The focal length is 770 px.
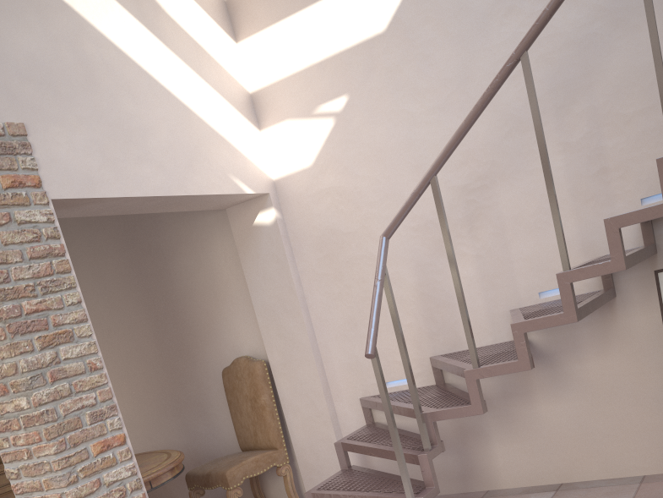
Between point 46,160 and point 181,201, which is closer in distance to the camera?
point 46,160

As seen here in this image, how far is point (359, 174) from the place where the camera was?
5129mm

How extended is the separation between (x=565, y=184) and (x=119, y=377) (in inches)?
154

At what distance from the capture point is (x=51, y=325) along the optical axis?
11.8 feet

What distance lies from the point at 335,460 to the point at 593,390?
1875 mm

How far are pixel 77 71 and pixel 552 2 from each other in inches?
90.8

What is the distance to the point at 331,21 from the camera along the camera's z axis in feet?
16.9

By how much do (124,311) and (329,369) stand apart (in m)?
1.92

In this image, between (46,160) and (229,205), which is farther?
(229,205)

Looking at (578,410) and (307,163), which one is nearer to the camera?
(578,410)

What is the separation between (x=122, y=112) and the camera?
14.5ft

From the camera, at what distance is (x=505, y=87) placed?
462cm

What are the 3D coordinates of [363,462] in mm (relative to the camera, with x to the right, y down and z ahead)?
(222, 1488, 5278)

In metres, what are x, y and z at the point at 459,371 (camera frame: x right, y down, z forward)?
(0.69, 0.65, 4.10)

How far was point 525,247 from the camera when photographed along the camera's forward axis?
4603mm

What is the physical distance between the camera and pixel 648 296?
426 centimetres

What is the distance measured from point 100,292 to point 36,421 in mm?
3076

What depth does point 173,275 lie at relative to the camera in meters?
6.00

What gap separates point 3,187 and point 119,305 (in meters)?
2.79

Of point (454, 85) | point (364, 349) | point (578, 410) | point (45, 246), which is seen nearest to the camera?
point (45, 246)

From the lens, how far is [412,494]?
3.63 metres

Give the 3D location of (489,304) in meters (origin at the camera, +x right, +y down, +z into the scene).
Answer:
(0.97, 0.33, 4.73)

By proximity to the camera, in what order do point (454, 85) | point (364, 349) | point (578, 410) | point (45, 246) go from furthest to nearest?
1. point (364, 349)
2. point (454, 85)
3. point (578, 410)
4. point (45, 246)
